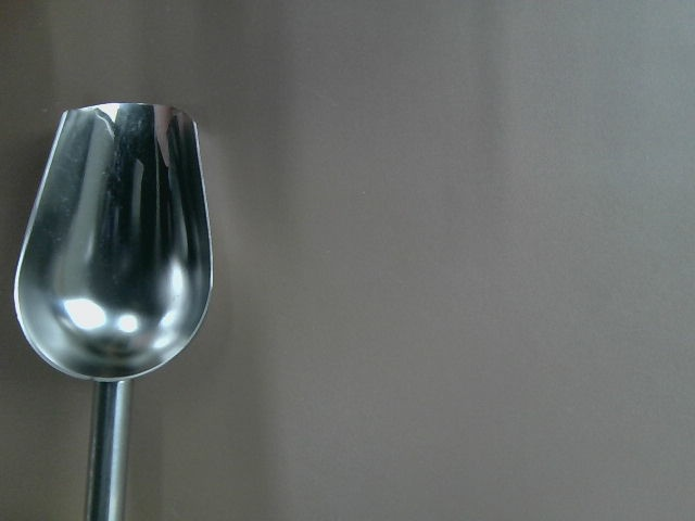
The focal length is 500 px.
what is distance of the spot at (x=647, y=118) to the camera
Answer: Maybe 294mm.
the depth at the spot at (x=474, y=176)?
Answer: About 294mm from the camera.
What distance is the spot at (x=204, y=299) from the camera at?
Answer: Approximately 260mm.
